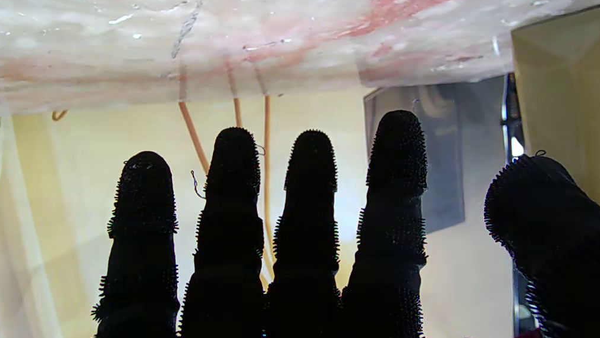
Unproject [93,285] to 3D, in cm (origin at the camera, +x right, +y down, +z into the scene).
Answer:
(-28.5, 16.1, 44.5)

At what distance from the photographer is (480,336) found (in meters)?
1.049

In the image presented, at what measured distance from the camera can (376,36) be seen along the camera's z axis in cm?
31.5

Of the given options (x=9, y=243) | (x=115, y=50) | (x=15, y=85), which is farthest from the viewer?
(x=9, y=243)

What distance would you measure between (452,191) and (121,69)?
0.881m

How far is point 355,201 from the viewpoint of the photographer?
75.1 cm

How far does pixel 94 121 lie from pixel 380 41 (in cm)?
41.5

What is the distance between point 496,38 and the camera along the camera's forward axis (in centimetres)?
41.1

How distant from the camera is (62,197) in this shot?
0.449 meters

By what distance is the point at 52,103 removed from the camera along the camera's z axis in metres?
0.359

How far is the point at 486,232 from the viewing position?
1.027 metres

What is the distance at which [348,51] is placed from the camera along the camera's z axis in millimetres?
356

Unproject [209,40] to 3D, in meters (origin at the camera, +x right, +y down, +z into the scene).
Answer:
(-0.071, -0.100, 0.248)

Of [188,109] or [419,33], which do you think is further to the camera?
[188,109]

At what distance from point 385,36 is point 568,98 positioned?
9.06 inches

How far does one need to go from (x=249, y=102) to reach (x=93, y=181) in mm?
283

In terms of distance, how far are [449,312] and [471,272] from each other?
14.1 cm

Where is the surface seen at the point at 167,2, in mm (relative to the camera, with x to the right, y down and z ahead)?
(-74, -93, 177)

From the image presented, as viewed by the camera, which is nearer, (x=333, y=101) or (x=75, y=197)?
(x=75, y=197)

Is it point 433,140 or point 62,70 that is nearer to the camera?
point 62,70

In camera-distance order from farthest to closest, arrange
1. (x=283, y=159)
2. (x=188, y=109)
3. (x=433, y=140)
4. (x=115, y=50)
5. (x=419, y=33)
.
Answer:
(x=433, y=140) > (x=283, y=159) > (x=188, y=109) > (x=419, y=33) > (x=115, y=50)

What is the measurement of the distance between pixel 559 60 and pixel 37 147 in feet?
2.179

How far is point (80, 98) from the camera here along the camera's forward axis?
362 mm
